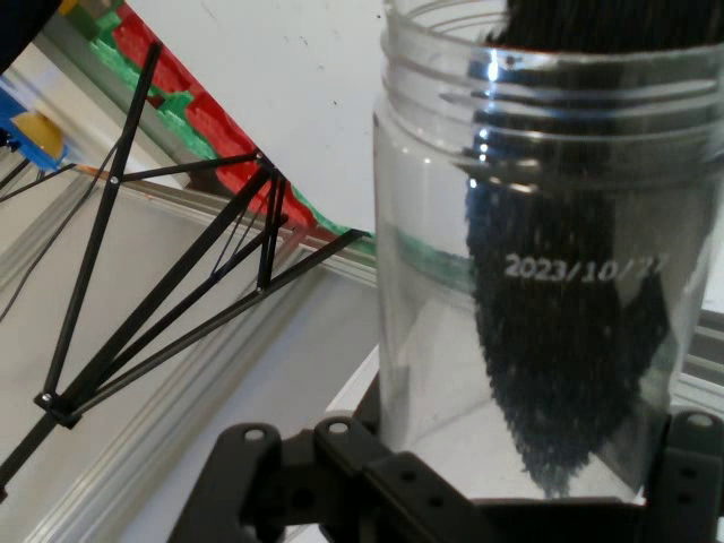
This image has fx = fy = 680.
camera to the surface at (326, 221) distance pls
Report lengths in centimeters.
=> about 110.5 centimeters
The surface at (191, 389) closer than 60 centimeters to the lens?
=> no
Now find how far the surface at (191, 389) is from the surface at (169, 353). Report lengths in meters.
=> about 0.344 meters
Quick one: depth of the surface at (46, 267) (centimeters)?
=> about 234.4 centimeters
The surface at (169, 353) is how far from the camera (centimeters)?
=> about 88.6 centimeters
